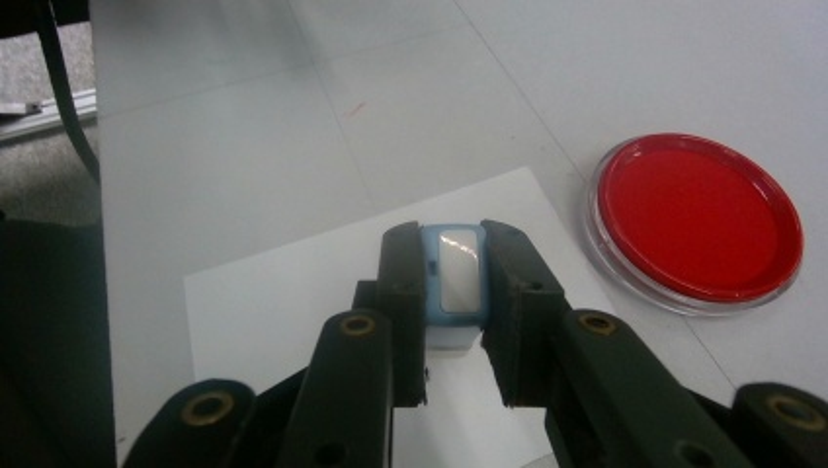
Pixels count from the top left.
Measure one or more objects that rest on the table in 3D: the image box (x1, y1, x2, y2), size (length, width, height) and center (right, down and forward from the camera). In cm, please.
- red round container: [586, 135, 805, 314]; [7.6, 7.5, 1.5]; [10.8, -0.4, 16.9] cm

